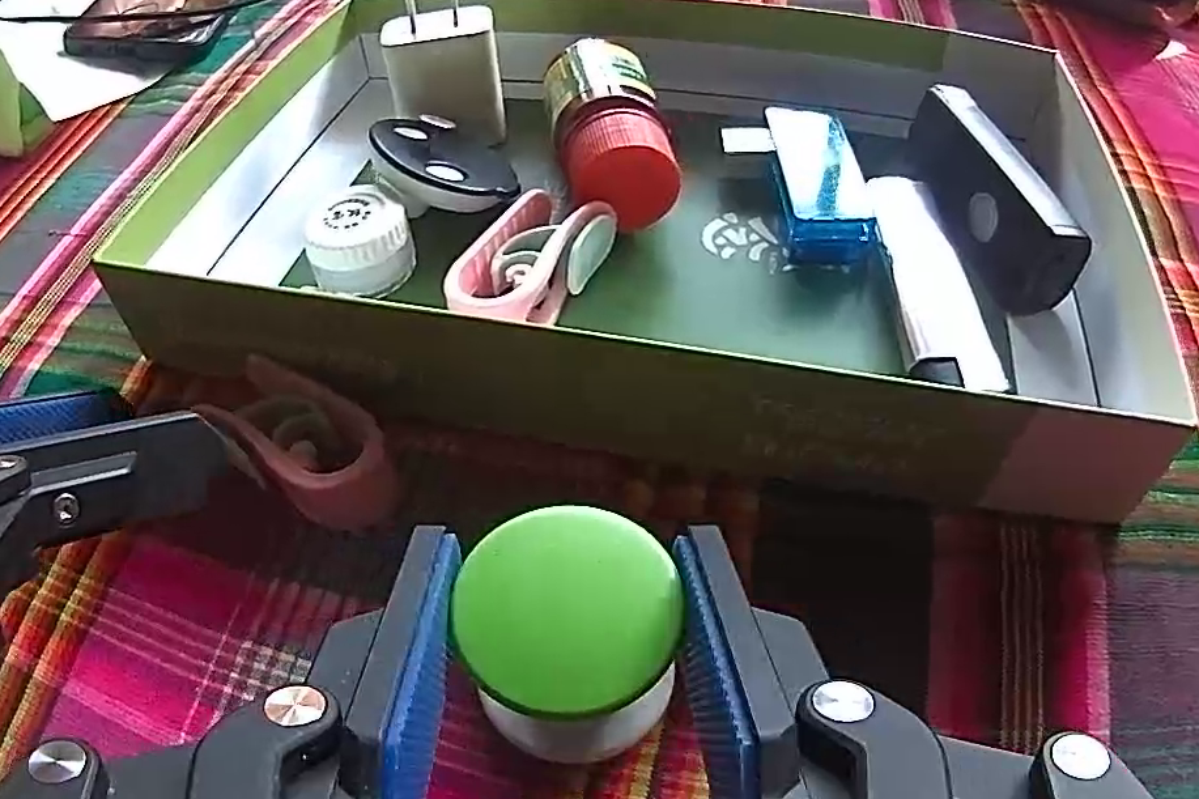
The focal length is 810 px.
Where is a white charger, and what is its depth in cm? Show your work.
Position in the image: (442, 52)
Edge pixels: (386, 69), (497, 57)
Span in the image = √((497 − 386)² + (69 − 57)²) = 112 px
Actual span ≈ 3.3 cm
Distance = focal length × actual span / span in the image = 810 × 3.3 / 112 = 23.9 cm
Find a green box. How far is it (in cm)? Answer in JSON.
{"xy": [747, 395], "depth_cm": 13.9}
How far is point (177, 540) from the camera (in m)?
0.159
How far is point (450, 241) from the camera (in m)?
0.213
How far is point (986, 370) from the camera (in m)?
0.156
